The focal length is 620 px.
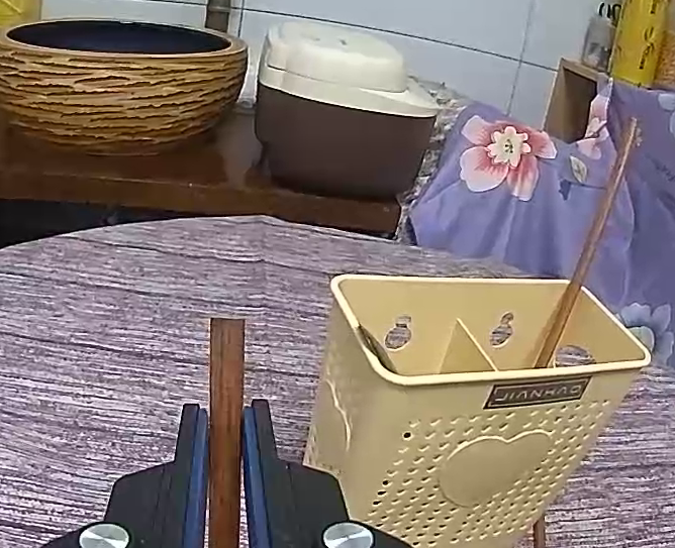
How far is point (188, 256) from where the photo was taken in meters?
0.570

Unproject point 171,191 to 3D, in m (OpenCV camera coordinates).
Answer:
(-0.200, -0.101, 0.728)

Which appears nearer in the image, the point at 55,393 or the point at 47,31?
the point at 55,393

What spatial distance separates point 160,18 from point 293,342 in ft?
2.719

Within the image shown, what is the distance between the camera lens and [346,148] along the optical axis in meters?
0.738

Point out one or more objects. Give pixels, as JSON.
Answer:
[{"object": "brown chopstick", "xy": [225, 384]}]

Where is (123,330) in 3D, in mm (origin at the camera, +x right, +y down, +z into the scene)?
(-161, 44, 449)

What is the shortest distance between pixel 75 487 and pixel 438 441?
0.676 feet

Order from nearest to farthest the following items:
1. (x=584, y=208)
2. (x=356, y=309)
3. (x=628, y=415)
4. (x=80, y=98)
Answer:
(x=356, y=309) < (x=628, y=415) < (x=80, y=98) < (x=584, y=208)

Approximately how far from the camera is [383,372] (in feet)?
0.709

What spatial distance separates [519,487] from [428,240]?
1.816 feet

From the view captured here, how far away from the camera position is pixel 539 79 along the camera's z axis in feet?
4.189

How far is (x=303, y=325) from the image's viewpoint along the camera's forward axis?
0.511 meters

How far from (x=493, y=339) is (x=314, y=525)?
0.809 ft

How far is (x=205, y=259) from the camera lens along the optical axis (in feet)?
1.880

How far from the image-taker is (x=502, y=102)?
1287mm

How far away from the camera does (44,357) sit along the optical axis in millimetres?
401

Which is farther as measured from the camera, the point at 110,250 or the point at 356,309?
the point at 110,250
